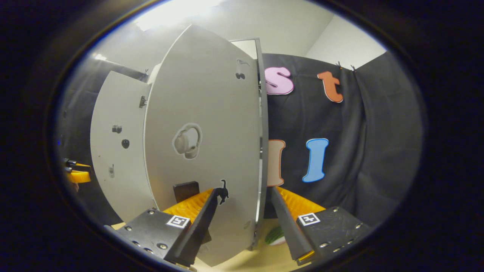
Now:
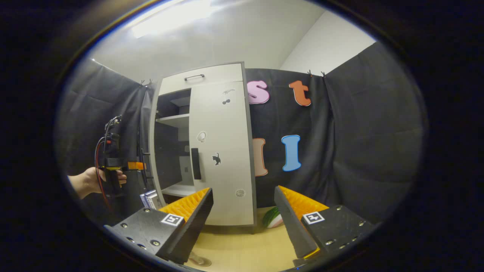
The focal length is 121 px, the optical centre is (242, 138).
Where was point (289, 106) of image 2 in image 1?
[317, 102]
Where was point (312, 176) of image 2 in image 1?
[333, 189]
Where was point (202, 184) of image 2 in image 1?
hidden
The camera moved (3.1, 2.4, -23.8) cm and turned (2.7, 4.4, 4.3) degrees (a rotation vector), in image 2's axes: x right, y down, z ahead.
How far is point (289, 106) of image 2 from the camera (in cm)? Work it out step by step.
Match in image 1: (317, 102)
Lens distortion: too large to triangulate
Depth: about 94.8 cm
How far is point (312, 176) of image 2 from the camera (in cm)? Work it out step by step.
Match in image 1: (333, 189)
Lens distortion: too large to triangulate
Depth: about 89.4 cm
